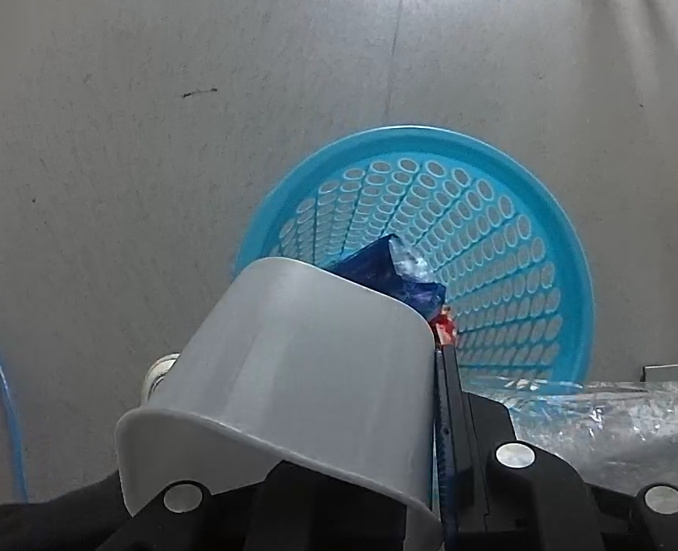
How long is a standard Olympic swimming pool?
A standard Olympic swimming pool is 50 metres long.
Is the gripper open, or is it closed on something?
Closed on the white container
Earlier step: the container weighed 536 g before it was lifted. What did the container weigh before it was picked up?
It weighed 536 g before it was lifted.
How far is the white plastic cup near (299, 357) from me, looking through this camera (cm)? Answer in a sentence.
The camera depth at the white plastic cup near (299, 357) is 9.0 centimeters.
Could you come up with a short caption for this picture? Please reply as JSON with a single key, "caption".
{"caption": "A gripper tips a white container over a blue perforated basket"}
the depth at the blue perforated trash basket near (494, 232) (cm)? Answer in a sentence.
The blue perforated trash basket near (494, 232) sits 41.4 centimeters from the camera.
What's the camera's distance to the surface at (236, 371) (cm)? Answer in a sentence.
The distance from the camera to the surface at (236, 371) comes out to 8.2 centimeters.
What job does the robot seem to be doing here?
It seems to be emptying a white container of wrappers into a blue basket.
